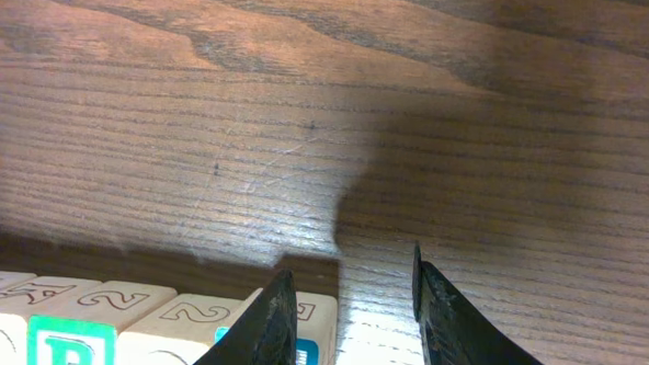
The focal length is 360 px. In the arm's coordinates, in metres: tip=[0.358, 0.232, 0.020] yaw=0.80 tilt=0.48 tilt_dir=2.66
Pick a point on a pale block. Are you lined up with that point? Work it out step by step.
Pale block: at (169, 339)
Spot straight below the gripper: (359, 271)
Error right in the picture ≈ -0.051 m
Error up in the picture ≈ -0.015 m
Picture right, in the arm's axes = (cos(yaw), sin(yaw)) = (cos(0.80), sin(0.80)) = (0.697, 0.717)
Picture up, in the arm's axes = (-sin(yaw), cos(yaw)) = (-0.717, 0.697)
Move = error right · picture right + error up · picture up = -0.051 · (0.697, 0.717) + (-0.015) · (-0.717, 0.697) = (-0.025, -0.047) m
Target = tip + move = (0.358, 0.232) + (-0.025, -0.047) = (0.333, 0.185) m
Length of the move = √((-0.025)² + (-0.047)²) = 0.053 m
Lined up (within 0.02 m)? 0.053 ≥ 0.02, so no
